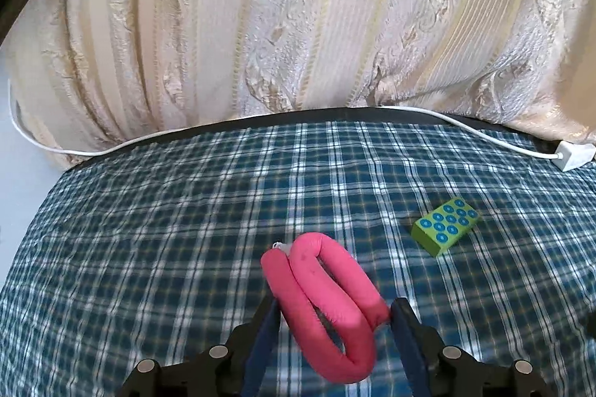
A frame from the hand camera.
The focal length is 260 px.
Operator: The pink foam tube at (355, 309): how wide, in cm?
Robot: About 4.5 cm
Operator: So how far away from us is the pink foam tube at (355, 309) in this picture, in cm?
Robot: About 11.1 cm
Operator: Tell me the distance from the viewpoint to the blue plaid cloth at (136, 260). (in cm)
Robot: About 17.8 cm
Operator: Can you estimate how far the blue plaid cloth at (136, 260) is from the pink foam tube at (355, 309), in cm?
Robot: About 19.6 cm
